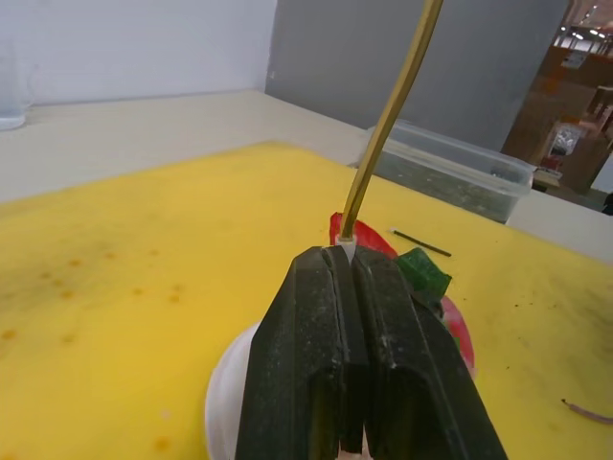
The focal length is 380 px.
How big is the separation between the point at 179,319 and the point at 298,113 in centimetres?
62.5

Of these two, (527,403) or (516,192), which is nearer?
(527,403)

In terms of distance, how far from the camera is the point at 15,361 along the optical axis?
0.534 ft

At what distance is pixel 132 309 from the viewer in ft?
0.671

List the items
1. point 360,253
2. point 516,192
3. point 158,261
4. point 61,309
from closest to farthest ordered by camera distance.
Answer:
point 360,253 → point 61,309 → point 158,261 → point 516,192

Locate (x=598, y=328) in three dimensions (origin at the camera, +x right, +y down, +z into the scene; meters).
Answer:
(0.221, 0.074, 0.287)

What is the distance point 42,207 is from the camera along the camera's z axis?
0.882ft

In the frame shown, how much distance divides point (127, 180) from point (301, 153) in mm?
235

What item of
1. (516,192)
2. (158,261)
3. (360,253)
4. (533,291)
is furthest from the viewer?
(516,192)

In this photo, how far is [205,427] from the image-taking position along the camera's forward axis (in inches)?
6.08

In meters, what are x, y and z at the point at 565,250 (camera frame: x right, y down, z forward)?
(0.277, 0.021, 0.404)

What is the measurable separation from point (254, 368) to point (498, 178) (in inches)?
17.09

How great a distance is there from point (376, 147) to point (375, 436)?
0.056 meters

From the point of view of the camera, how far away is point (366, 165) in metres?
0.086

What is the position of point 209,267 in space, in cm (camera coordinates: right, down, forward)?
(-6.6, 2.5, 25.1)

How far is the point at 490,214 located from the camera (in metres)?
0.448

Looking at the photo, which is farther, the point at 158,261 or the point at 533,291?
the point at 533,291

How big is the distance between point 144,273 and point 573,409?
0.259m

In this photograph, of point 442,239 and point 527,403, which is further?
point 442,239

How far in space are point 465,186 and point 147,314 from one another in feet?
1.233

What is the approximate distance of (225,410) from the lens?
159 millimetres

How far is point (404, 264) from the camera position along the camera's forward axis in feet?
0.358

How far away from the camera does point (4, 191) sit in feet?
0.961
